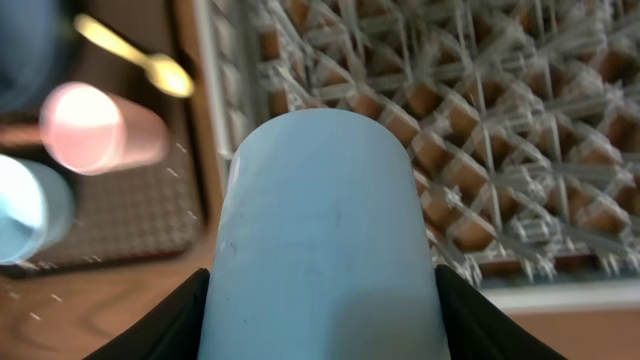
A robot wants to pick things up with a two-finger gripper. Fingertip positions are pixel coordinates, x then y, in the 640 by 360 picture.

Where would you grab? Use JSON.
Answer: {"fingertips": [[119, 177], [123, 87]]}

